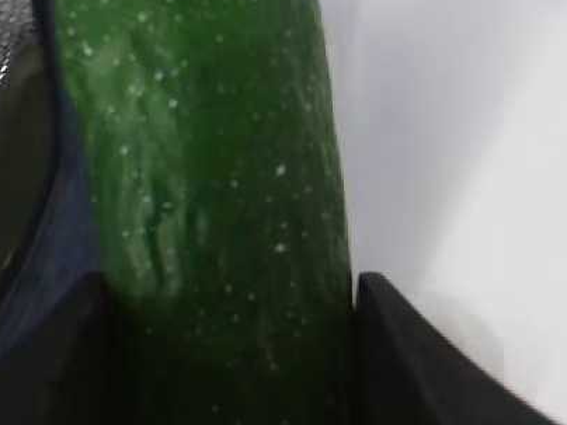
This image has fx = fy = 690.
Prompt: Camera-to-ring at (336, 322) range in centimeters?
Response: no ring visible

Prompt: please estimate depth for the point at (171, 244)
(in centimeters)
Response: approximately 9.6 centimetres

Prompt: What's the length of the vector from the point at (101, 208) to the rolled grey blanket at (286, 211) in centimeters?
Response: not found

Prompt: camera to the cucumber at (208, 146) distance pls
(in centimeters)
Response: approximately 9.5 centimetres

